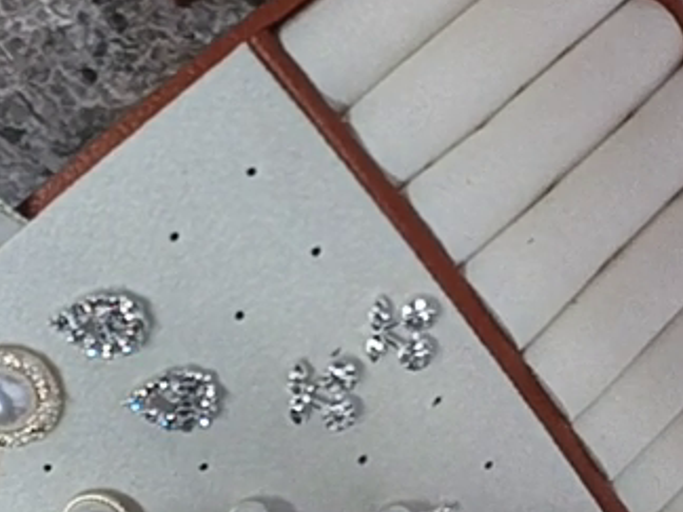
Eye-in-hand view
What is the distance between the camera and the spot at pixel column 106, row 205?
9.5 cm
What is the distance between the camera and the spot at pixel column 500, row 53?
10.6 cm
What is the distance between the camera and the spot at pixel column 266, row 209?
9.9 cm
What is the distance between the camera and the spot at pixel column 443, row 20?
10.5 cm
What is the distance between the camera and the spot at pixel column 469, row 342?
10.6 cm
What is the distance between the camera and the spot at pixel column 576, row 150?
10.9 cm
